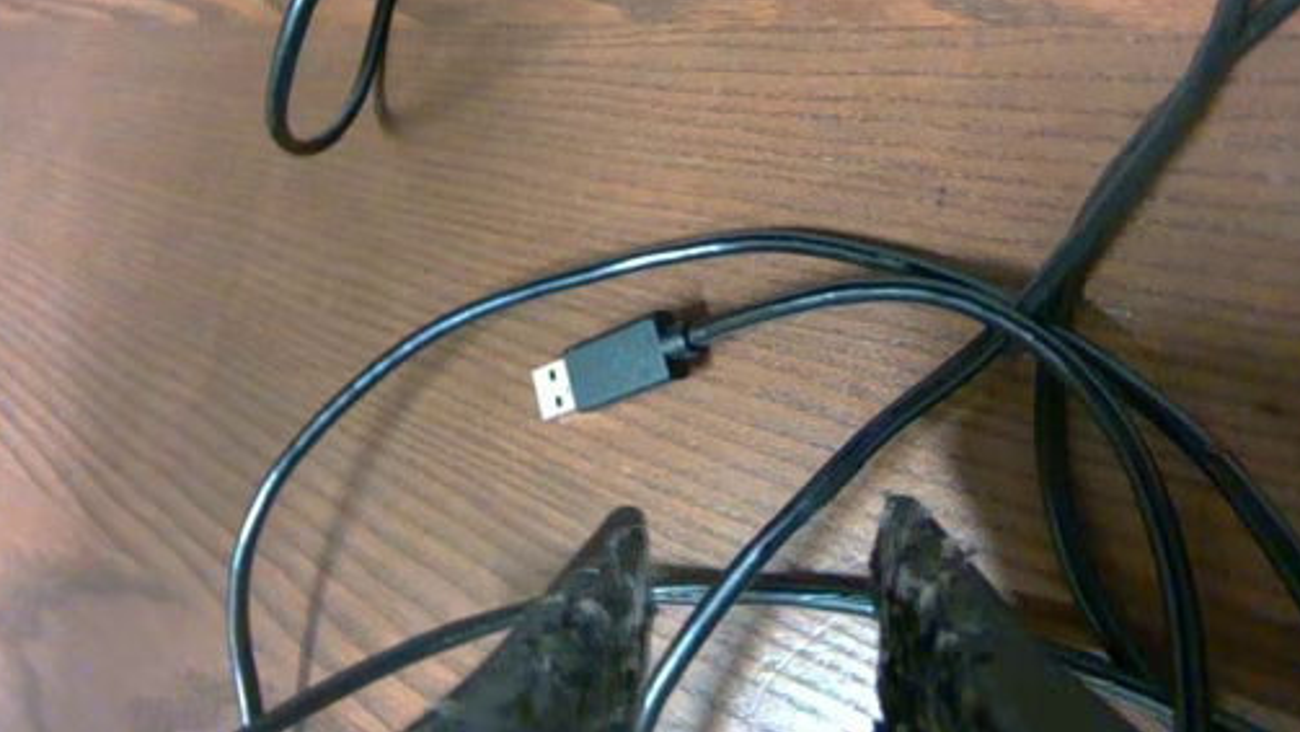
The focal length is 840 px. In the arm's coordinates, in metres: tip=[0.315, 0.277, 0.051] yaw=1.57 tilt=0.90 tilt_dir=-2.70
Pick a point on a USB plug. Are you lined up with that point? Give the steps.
USB plug: pixel (626, 363)
Going straight down, the gripper lands at: (911, 598)
Error right in the picture ~ -0.052 m
Error up in the picture ~ 0.045 m
Picture right, in the arm's axes = (cos(yaw), sin(yaw)) = (cos(1.57), sin(1.57)) = (0.001, 1.000)
Picture up, in the arm's axes = (-sin(yaw), cos(yaw)) = (-1.000, 0.001)
Move = error right * picture right + error up * picture up = -0.052 * (0.001, 1.000) + 0.045 * (-1.000, 0.001) = (-0.045, -0.052) m
Target = tip + move = (0.315, 0.277) + (-0.045, -0.052) = (0.270, 0.225) m
Length of the move = sqrt((-0.045)**2 + (-0.052)**2) = 0.069 m
Lined up (within 0.02 m)? 0.069 >= 0.02, so no
